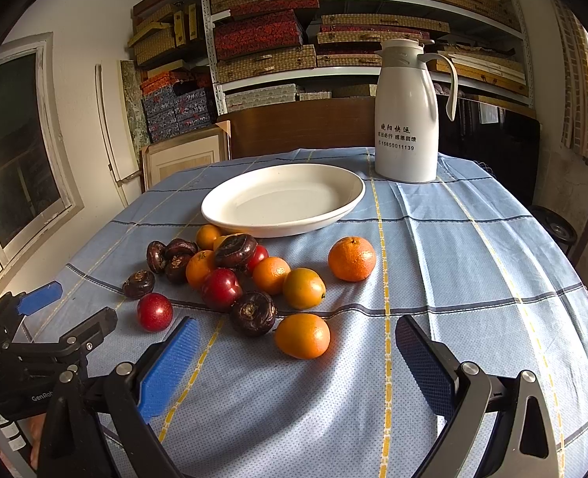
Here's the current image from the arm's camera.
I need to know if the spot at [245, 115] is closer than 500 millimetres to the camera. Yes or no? no
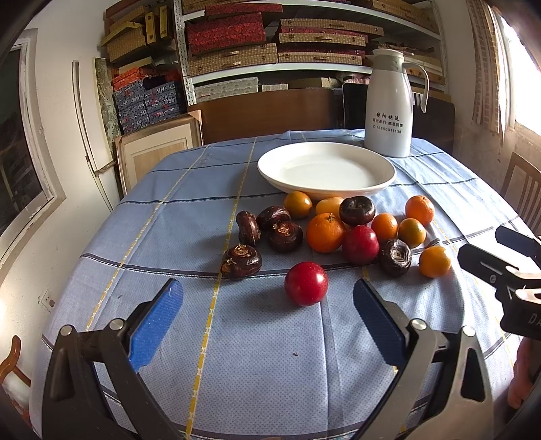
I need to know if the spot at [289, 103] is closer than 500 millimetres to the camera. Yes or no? no
